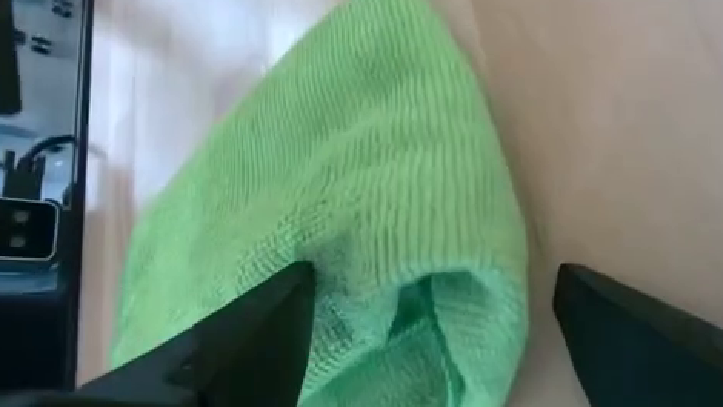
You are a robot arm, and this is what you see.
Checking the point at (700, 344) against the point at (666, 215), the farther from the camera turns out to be the point at (666, 215).
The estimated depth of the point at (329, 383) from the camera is 0.127 m.
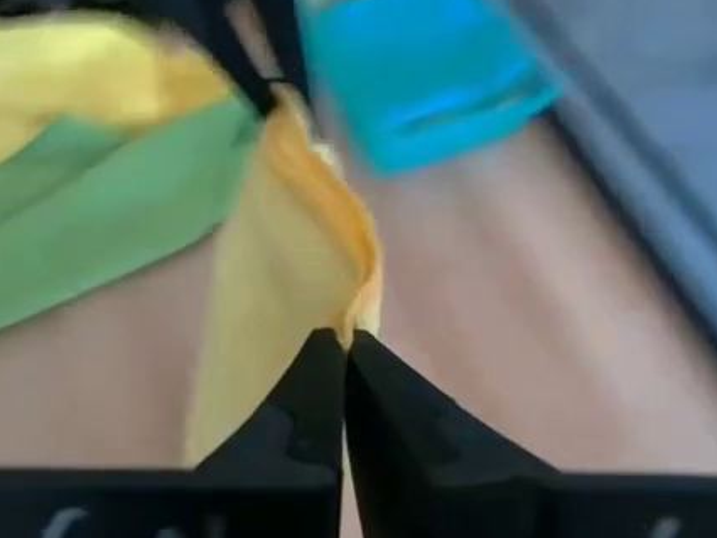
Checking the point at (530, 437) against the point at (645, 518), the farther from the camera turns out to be the point at (530, 437).
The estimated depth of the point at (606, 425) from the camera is 0.443 m.
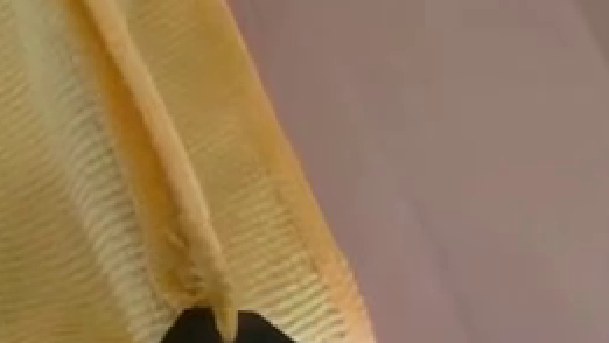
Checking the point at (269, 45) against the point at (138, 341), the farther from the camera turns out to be the point at (269, 45).
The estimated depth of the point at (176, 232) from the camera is 0.128 m.
